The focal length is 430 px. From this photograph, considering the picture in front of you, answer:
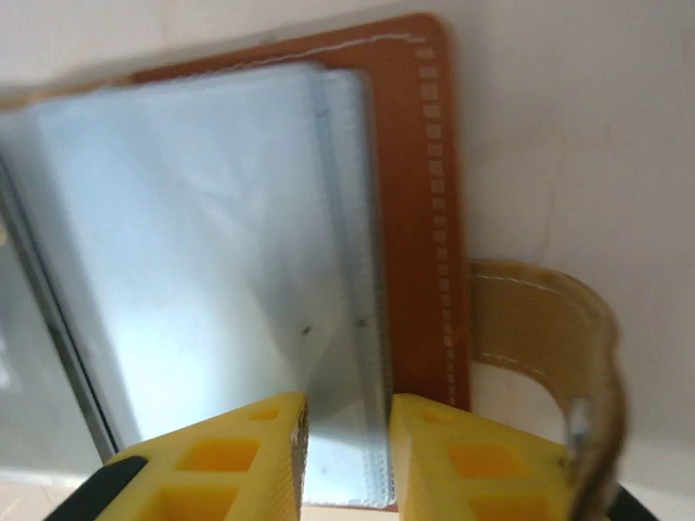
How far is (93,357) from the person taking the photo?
10.3 centimetres

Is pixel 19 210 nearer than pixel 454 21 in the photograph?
No

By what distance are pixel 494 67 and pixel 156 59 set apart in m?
0.062

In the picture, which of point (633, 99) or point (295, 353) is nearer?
point (633, 99)

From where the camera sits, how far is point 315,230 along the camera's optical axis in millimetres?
79

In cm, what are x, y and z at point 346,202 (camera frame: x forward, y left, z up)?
(7.6, 0.0, 1.0)

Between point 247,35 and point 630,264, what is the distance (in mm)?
79

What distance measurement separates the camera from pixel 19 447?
0.119 metres

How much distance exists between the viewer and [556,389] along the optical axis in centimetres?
8.4

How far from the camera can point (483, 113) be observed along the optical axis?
0.071 m

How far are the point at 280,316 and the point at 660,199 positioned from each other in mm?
71

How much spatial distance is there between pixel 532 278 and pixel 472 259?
0.036 ft

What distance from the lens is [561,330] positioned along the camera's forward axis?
0.260 ft

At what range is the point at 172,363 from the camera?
98mm

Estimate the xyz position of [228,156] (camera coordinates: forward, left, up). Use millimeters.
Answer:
(78, 21, 19)

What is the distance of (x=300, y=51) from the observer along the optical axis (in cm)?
7.3

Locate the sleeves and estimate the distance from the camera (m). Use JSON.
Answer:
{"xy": [218, 240], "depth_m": 0.084}
